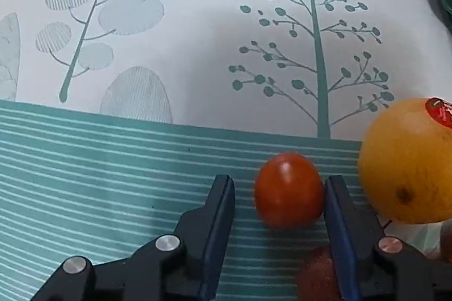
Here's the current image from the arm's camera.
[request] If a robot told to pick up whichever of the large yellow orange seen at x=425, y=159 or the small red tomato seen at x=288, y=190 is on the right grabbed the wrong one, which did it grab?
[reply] the small red tomato
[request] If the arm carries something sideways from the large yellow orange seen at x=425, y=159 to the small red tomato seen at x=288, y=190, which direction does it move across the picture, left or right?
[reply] left
